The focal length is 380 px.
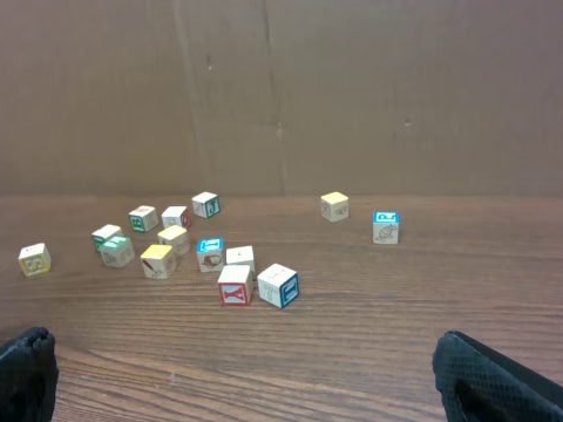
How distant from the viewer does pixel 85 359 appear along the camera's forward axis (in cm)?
34.7

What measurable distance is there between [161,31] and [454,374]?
2.074 feet

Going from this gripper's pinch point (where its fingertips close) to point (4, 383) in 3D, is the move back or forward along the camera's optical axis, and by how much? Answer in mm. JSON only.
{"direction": "back", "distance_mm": 26}

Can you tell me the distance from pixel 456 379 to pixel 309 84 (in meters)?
0.530

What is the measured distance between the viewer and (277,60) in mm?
563

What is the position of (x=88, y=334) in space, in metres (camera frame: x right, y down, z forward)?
(-0.198, 0.127, 0.376)

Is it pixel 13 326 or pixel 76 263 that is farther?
pixel 76 263

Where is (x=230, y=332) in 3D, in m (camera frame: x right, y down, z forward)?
(-0.049, 0.117, 0.364)

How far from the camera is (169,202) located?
687 millimetres

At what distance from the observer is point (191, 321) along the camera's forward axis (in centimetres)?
38.3

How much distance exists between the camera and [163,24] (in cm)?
57.8

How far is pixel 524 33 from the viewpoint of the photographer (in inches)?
19.17

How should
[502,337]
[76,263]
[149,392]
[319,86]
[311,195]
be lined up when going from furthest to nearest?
[311,195] → [319,86] → [76,263] → [502,337] → [149,392]

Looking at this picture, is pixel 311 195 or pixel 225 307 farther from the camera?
pixel 311 195

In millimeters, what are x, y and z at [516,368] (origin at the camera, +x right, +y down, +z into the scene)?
(45, 30, 75)

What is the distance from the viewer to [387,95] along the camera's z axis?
1.813 feet

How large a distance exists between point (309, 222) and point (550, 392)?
48.8 cm

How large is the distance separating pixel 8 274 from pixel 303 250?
1.331 ft

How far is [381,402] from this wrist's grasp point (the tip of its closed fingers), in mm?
233

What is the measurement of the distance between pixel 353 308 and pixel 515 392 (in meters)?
0.316

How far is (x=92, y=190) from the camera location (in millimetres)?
780

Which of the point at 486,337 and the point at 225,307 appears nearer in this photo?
the point at 486,337

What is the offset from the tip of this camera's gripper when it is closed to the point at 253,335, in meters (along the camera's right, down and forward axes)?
(-0.019, 0.084, 0.264)

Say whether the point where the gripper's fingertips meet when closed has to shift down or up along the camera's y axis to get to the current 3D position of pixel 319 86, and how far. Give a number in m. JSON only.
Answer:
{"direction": "up", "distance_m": 0.219}

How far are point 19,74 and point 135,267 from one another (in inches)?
20.26

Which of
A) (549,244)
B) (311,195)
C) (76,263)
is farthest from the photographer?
(311,195)

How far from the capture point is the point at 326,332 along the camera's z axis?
13.97 inches
